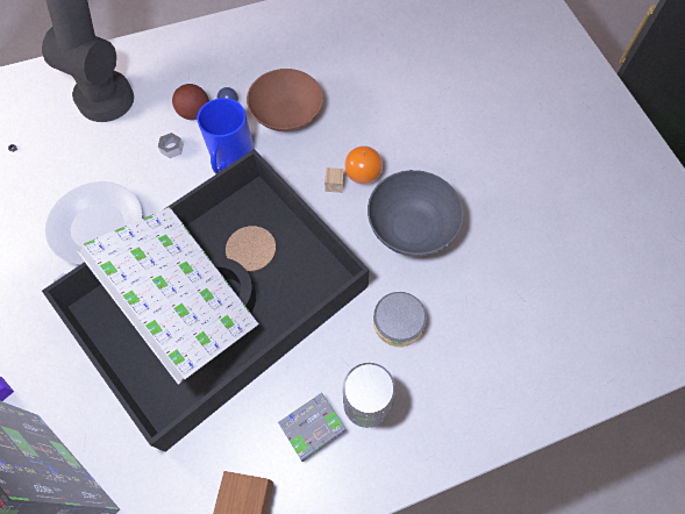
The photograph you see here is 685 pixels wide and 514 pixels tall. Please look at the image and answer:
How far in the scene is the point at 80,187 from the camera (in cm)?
107.4

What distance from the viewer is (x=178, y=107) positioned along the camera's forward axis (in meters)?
1.109

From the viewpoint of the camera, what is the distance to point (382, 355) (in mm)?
961

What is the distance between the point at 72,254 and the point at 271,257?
13.02 inches

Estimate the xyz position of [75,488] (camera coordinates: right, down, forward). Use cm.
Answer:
(-33.8, 29.4, 78.3)

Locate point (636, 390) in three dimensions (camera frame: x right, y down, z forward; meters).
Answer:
(0.467, 0.211, 0.930)

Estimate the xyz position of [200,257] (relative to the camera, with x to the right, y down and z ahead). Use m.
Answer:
(-0.215, 0.001, 0.923)

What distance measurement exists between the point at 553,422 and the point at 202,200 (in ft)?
2.216

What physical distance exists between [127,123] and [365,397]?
2.322ft

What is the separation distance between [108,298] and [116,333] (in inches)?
2.51

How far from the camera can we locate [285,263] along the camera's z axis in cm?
102.6

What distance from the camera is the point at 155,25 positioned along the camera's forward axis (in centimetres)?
210.8

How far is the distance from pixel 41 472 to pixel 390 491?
1.500 ft

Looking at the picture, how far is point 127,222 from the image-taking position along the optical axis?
3.473ft

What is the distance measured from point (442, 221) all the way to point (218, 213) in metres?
0.396

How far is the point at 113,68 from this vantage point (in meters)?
1.087

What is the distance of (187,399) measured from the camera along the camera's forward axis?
93.5 centimetres

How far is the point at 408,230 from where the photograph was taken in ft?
3.438
